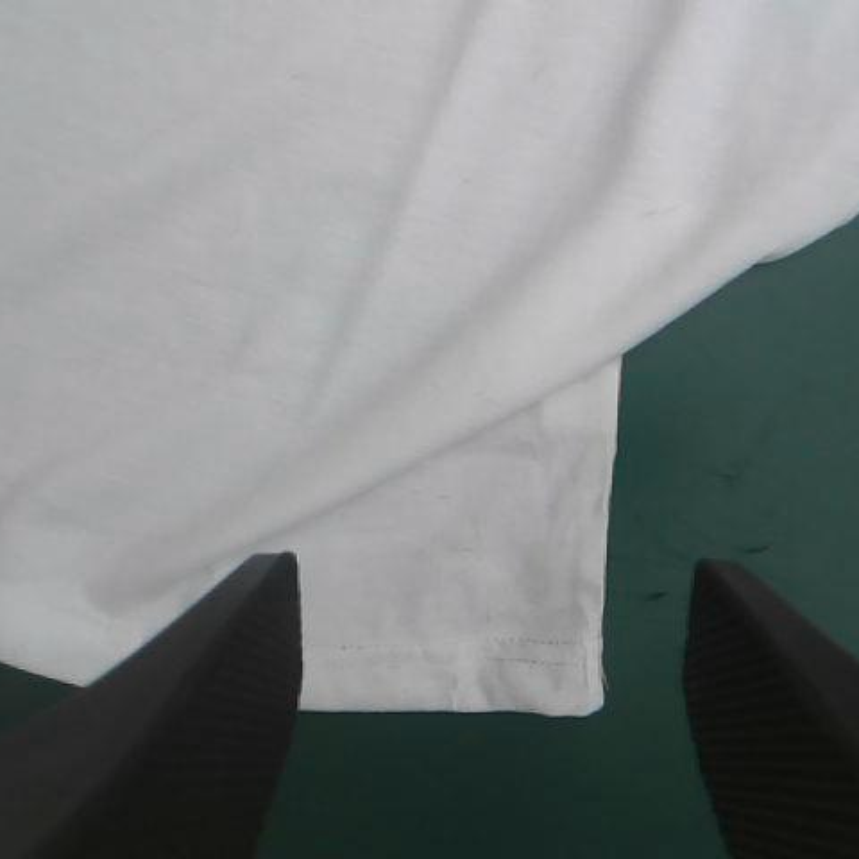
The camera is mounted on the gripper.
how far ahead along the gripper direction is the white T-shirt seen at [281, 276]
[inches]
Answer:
Close to 5.9 in.
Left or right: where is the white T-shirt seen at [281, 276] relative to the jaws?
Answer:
Left, no doubt.
